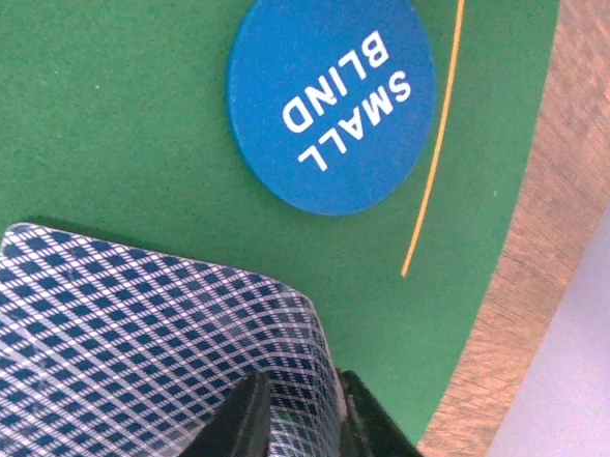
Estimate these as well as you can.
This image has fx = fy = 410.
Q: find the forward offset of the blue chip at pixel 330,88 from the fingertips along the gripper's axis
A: 1.5 centimetres
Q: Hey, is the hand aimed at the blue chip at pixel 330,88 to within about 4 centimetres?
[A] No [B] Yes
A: [A] No
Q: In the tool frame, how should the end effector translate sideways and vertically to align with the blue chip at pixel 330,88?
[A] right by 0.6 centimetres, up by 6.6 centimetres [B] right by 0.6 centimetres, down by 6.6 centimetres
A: [A] right by 0.6 centimetres, up by 6.6 centimetres
